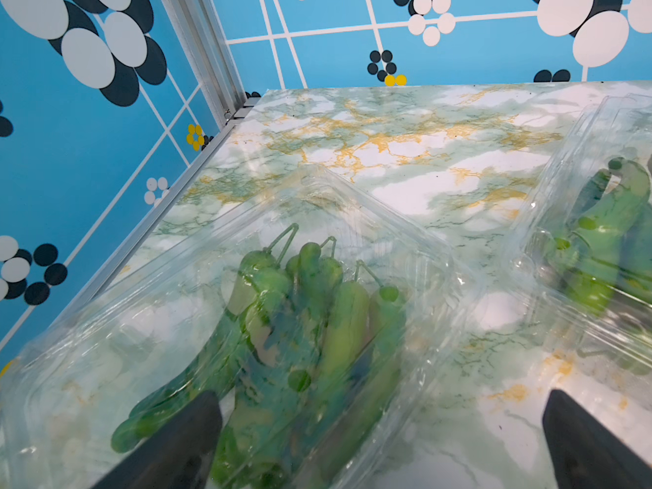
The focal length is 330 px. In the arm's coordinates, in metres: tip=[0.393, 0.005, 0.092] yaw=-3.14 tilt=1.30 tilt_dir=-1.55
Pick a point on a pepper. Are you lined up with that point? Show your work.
Pepper: at (209, 372)
Where the gripper would land if lowered straight down: (389, 483)
Error right in the picture ≈ -0.085 m
Error up in the picture ≈ 0.037 m
Picture right, in the arm's axes = (cos(yaw), sin(yaw)) = (cos(-3.14), sin(-3.14)) = (-1.000, -0.002)
Picture up, in the arm's axes = (-sin(yaw), cos(yaw)) = (0.002, -1.000)
Move = error right × picture right + error up × picture up = -0.085 × (-1.000, -0.002) + 0.037 × (0.002, -1.000) = (0.085, -0.037) m
Goal = tip + move = (0.393, 0.005) + (0.085, -0.037) = (0.478, -0.032) m
Distance to move = √(0.085² + (-0.037)²) = 0.093 m
Lined up (within 0.02 m)? 0.093 ≥ 0.02, so no
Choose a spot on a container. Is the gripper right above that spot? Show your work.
Container: at (101, 360)
Where the gripper would land if lowered straight down: (389, 483)
Error right in the picture ≈ -0.177 m
Error up in the picture ≈ 0.061 m
Picture right, in the arm's axes = (cos(yaw), sin(yaw)) = (cos(-3.14), sin(-3.14)) = (-1.000, -0.002)
Picture up, in the arm's axes = (-sin(yaw), cos(yaw)) = (0.002, -1.000)
Move = error right × picture right + error up × picture up = -0.177 × (-1.000, -0.002) + 0.061 × (0.002, -1.000) = (0.177, -0.061) m
Goal = tip + move = (0.393, 0.005) + (0.177, -0.061) = (0.570, -0.056) m
Distance to move = √(0.177² + (-0.061)²) = 0.187 m
Lined up (within 0.02 m)? 0.187 ≥ 0.02, so no
